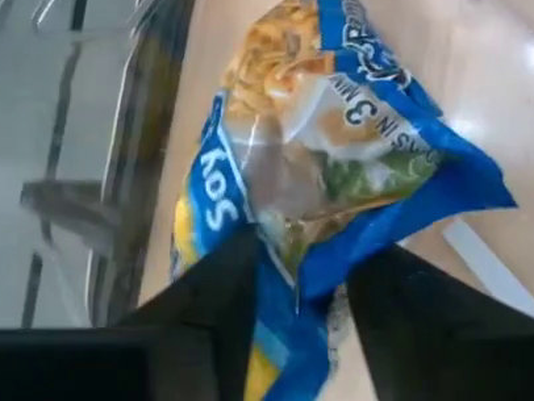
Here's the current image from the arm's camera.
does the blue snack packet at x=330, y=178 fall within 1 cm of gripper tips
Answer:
No
